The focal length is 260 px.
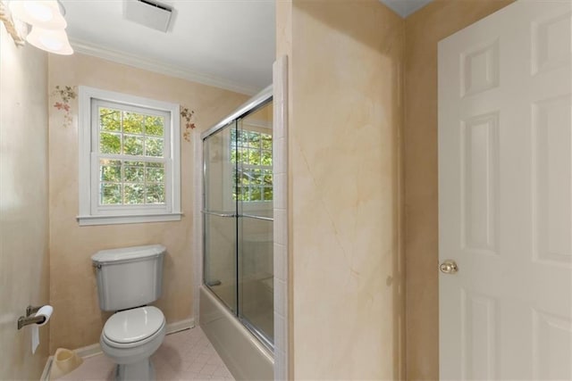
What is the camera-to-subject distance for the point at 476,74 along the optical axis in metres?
1.12

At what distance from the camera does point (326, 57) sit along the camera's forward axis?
1.10 m

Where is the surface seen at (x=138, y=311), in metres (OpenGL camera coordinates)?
(-1.00, -0.83, -1.80)

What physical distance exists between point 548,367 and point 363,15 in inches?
62.0

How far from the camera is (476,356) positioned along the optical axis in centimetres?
111

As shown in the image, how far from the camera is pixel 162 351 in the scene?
2.01 m

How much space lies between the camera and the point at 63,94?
1847 mm

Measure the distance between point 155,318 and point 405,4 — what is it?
92.0 inches

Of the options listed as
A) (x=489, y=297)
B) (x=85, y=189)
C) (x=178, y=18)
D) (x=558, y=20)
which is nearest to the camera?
(x=558, y=20)

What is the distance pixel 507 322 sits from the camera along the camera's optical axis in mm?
1033

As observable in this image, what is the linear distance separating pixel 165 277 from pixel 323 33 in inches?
83.9

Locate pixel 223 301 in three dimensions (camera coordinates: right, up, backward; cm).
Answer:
(-48, -85, -203)

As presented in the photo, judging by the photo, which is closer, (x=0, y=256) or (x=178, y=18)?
(x=0, y=256)

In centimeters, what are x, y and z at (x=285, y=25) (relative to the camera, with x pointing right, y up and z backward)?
(0, 64, -103)

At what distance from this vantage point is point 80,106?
1896mm

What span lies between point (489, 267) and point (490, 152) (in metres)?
0.47

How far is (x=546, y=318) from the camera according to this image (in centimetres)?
94

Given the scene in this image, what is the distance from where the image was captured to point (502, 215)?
104 centimetres

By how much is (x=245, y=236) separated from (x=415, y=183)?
1181 millimetres

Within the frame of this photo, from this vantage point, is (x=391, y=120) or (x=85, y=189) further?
(x=85, y=189)

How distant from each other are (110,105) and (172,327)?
6.17ft

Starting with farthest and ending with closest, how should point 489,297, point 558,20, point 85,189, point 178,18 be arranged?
point 85,189 > point 178,18 > point 489,297 > point 558,20
